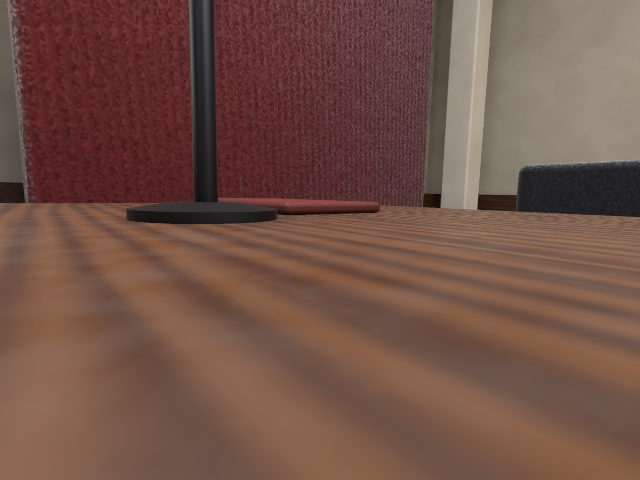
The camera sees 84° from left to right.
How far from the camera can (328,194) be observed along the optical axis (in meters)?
2.102

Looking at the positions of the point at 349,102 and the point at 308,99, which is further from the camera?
the point at 349,102

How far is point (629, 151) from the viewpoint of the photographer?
2.805m

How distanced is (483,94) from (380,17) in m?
1.298

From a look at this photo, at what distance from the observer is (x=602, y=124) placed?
115.03 inches

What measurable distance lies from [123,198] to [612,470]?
159.8 centimetres

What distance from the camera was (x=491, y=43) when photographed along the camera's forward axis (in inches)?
139.56

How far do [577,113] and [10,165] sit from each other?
4.059 m

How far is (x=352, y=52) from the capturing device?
2102 mm

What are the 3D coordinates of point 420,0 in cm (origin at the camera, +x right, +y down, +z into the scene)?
(69.6, -166.0, 245.3)

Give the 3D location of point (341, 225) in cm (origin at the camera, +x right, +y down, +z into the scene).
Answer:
(2.8, -1.9, 46.7)

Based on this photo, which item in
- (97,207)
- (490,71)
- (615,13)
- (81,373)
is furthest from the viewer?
(490,71)

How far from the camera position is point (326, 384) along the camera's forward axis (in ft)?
0.247

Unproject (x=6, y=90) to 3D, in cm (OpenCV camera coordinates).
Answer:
(-157.1, -74.9, 177.3)

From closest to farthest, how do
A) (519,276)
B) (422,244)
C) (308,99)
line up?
1. (519,276)
2. (422,244)
3. (308,99)

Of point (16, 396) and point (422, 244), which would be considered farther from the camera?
point (422, 244)

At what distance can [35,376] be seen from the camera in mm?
76

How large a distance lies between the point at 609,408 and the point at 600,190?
1797 mm

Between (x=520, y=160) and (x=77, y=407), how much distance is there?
3.971 meters

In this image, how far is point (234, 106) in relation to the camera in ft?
5.460

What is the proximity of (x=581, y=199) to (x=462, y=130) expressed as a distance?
1655 mm

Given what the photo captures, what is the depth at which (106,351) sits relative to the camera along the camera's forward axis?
0.292ft

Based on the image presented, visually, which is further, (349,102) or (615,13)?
(615,13)
